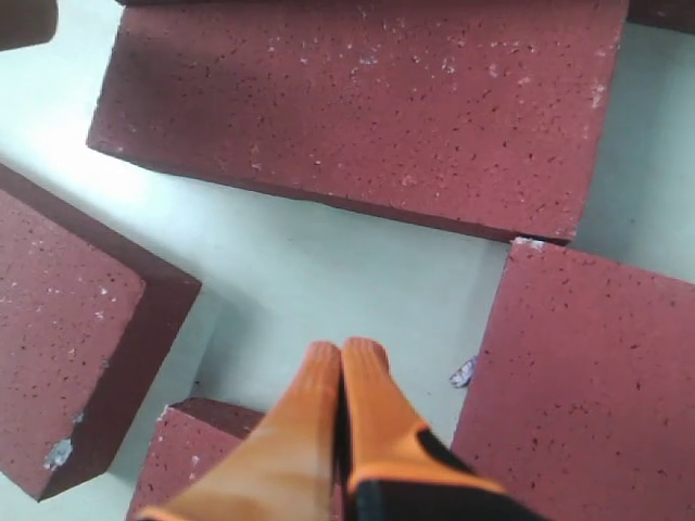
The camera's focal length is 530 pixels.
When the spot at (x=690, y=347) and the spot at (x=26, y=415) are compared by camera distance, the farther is the spot at (x=26, y=415).
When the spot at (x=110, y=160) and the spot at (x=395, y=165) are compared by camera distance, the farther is the spot at (x=110, y=160).
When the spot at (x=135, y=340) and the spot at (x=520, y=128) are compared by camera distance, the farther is the spot at (x=135, y=340).
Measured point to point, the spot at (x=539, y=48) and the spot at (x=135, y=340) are 231 millimeters apart.
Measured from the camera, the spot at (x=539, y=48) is 224 millimeters away.
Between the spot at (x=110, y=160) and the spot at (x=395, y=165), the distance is 196 millimeters.
